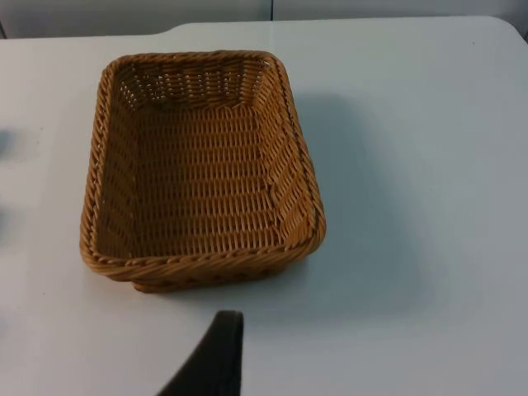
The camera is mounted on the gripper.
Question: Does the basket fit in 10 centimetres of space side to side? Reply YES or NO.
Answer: NO

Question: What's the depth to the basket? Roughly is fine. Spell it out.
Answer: fifty-three centimetres

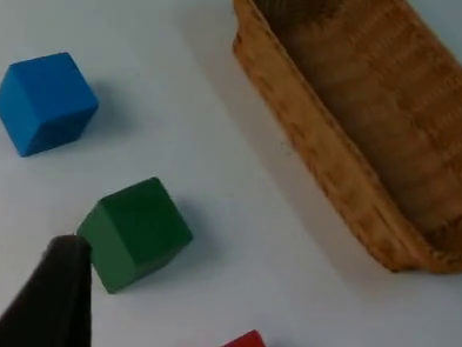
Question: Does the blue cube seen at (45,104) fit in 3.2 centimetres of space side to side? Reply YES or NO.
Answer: NO

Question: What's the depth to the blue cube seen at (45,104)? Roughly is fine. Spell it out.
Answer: fifty centimetres

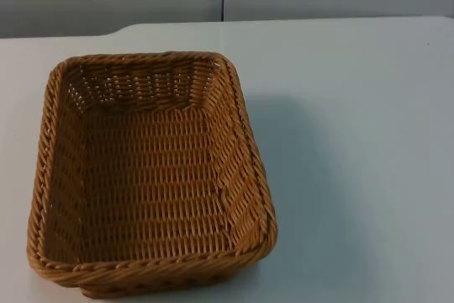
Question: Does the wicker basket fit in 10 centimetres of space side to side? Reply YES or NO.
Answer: NO

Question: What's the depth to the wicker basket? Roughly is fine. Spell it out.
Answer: fifty-three centimetres

